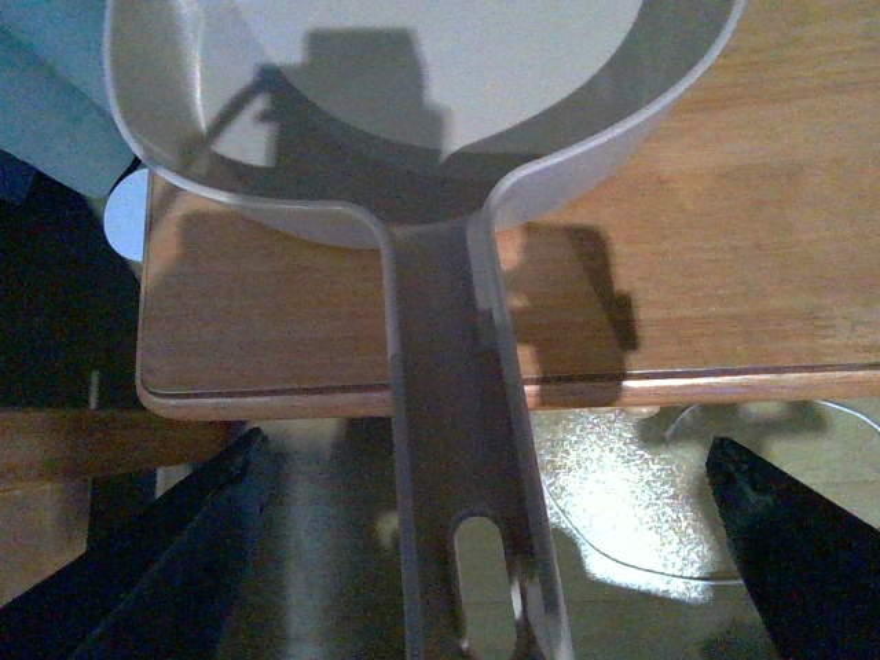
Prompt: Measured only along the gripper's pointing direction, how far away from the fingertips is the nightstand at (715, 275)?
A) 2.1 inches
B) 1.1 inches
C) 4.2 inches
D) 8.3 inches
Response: C) 4.2 inches

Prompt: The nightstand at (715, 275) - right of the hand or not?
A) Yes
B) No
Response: A) Yes

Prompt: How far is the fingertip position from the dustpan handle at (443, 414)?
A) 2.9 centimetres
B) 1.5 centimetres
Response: A) 2.9 centimetres

